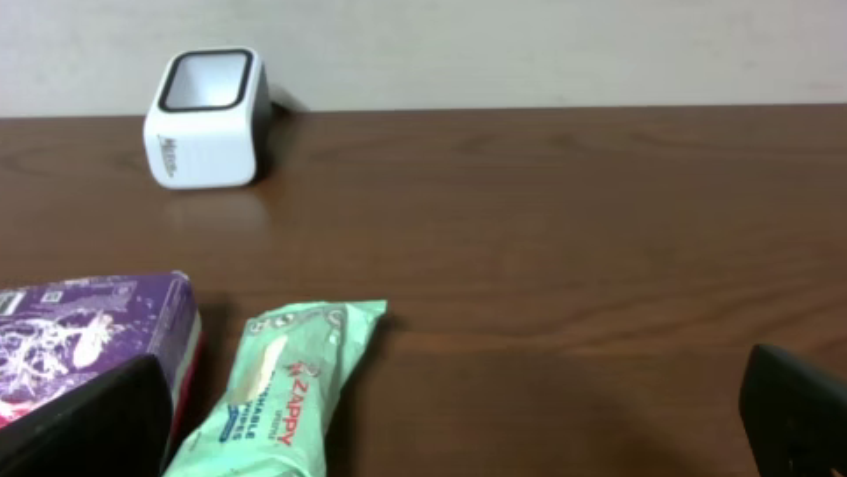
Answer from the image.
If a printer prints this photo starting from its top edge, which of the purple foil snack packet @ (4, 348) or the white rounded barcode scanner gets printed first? the white rounded barcode scanner
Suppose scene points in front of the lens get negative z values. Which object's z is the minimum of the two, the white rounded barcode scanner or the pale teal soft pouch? the white rounded barcode scanner
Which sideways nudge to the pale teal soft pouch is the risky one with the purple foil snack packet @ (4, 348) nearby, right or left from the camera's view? left
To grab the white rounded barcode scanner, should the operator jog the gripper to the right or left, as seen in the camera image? left
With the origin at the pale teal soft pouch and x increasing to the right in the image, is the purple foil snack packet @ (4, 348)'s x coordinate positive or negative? negative
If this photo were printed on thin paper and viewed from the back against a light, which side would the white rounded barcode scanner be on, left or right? right
